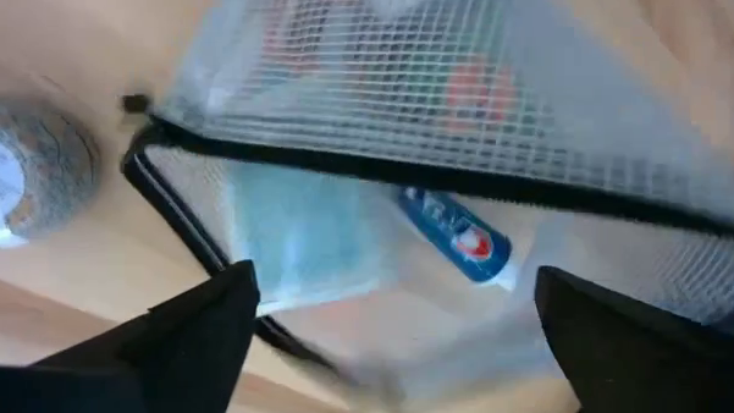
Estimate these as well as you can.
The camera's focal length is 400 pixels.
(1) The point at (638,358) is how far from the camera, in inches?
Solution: ~2.8 in
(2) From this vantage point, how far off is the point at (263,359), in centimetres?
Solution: ~23.0 cm
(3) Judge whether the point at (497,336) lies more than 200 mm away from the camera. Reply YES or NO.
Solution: YES
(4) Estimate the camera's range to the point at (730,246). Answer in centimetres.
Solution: ~30.1 cm
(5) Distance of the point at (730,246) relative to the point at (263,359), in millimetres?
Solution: ~351 mm
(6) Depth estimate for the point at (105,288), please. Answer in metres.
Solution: ~0.199 m
